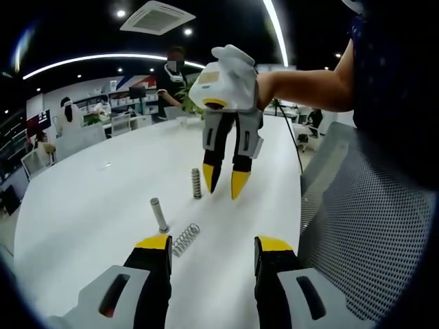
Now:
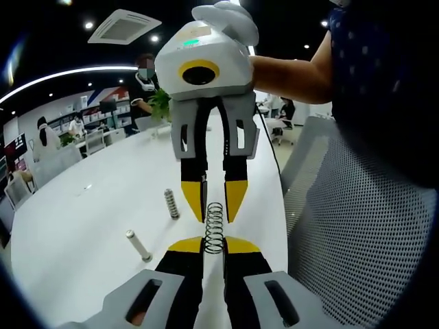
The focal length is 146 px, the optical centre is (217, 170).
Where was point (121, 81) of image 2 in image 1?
[151, 70]
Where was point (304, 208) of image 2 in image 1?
[320, 208]
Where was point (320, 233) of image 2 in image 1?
[330, 231]
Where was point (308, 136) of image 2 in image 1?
[329, 144]
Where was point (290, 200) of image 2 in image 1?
[306, 200]
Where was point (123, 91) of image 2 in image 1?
[152, 80]
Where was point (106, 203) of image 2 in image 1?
[129, 179]
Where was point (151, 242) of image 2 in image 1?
[171, 215]
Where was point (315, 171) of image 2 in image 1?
[333, 174]
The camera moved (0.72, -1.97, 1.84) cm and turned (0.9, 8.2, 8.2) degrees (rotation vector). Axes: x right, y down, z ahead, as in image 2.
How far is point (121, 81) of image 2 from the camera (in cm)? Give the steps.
Match in image 1: (151, 70)
Lens distortion: too large to triangulate
Depth ≈ 346.5 cm
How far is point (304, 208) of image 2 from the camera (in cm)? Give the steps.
Match in image 1: (320, 208)
Lens distortion: too large to triangulate
Depth ≈ 22.0 cm
